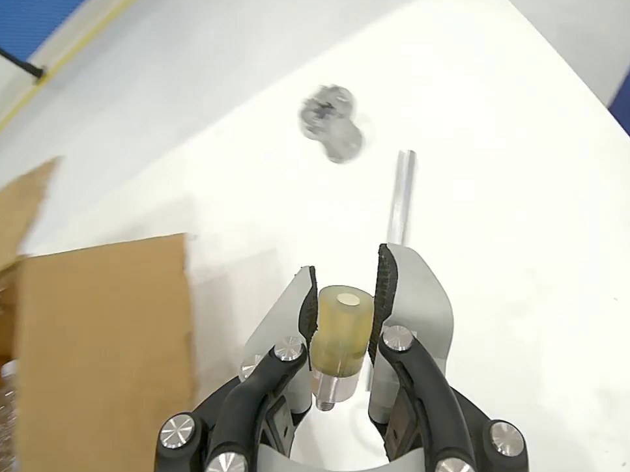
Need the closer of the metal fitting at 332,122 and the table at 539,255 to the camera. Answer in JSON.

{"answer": "table"}

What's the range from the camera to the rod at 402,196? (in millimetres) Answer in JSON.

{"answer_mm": 288}

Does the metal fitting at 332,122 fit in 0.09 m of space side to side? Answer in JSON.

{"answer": true}

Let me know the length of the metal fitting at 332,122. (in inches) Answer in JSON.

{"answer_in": 2.8}

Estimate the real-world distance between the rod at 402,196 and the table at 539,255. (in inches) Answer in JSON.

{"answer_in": 5.0}

